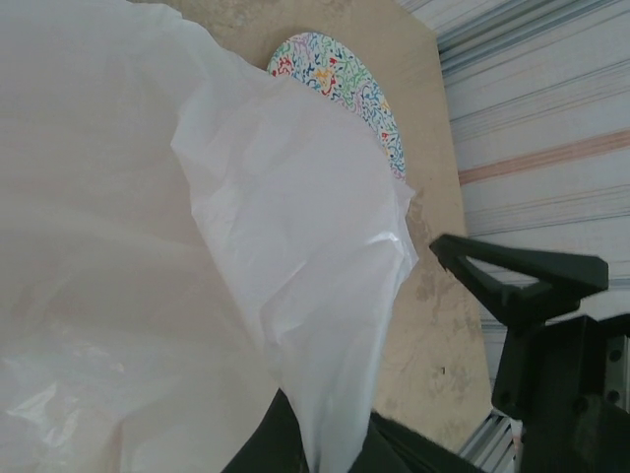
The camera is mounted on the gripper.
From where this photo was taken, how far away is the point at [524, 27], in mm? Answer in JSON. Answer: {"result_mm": 671}
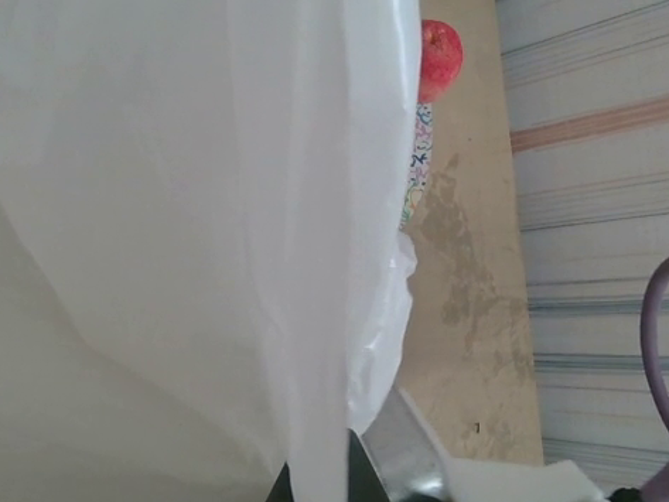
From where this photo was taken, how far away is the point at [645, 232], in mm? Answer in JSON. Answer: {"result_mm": 659}
